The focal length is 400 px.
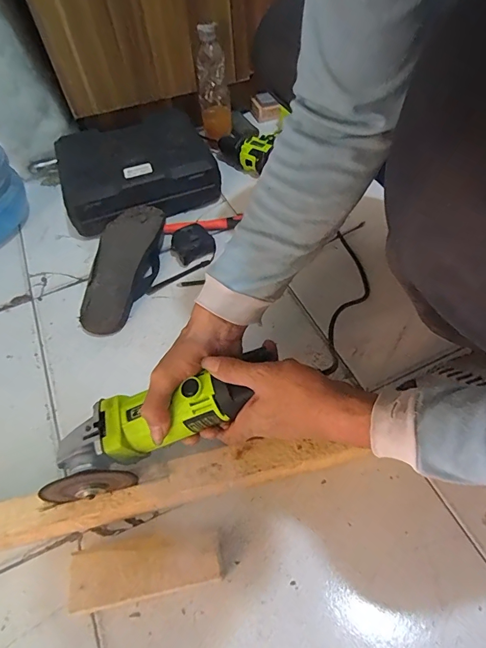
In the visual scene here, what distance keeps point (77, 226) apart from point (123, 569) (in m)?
0.57

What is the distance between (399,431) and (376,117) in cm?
25.9

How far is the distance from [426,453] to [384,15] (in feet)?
1.01

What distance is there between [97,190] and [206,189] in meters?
0.20

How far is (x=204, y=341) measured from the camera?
400 millimetres

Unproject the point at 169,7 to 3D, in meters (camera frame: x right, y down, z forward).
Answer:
(-0.140, -0.606, 0.770)

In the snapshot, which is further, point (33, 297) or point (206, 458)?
point (33, 297)

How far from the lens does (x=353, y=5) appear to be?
0.28 meters

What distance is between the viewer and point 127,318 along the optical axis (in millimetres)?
635

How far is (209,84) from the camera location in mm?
818

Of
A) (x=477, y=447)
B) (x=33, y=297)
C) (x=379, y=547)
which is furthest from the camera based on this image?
(x=33, y=297)

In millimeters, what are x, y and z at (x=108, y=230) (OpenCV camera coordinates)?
(-229, -160, 687)

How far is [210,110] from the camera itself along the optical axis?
2.821ft

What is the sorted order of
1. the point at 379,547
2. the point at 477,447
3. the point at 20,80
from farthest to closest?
1. the point at 20,80
2. the point at 379,547
3. the point at 477,447

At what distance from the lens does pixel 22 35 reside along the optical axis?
2.574ft

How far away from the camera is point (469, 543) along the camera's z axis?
43.9cm

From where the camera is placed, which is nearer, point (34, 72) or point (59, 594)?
point (59, 594)

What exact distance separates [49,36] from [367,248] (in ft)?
2.26

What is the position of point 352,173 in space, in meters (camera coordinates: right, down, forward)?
(0.101, -0.139, 0.370)

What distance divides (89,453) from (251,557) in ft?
0.69

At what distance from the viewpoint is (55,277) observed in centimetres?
70.0

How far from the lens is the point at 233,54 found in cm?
84.2
